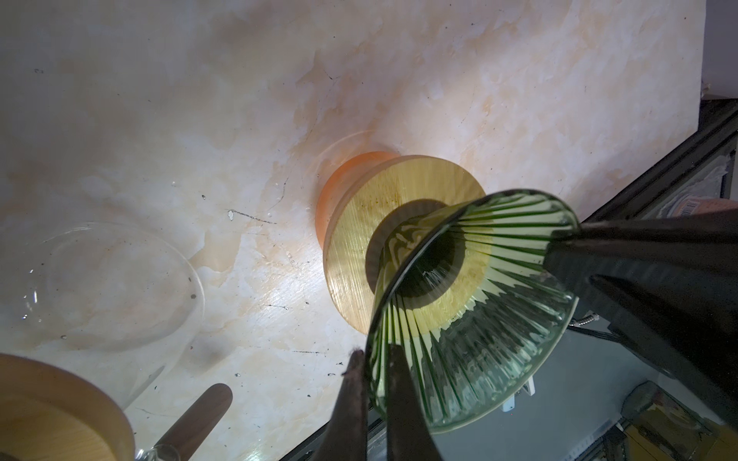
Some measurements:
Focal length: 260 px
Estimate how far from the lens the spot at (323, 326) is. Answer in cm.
25.1 centimeters, roughly.
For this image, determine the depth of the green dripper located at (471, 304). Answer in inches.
Maybe 5.5 inches.
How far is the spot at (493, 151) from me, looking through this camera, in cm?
Depth: 25.4 centimeters.
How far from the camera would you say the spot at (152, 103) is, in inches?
Roughly 6.4 inches from the viewpoint.
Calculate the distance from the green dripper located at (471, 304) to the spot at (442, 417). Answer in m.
That's roughly 0.053 meters.
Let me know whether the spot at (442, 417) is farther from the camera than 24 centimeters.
no
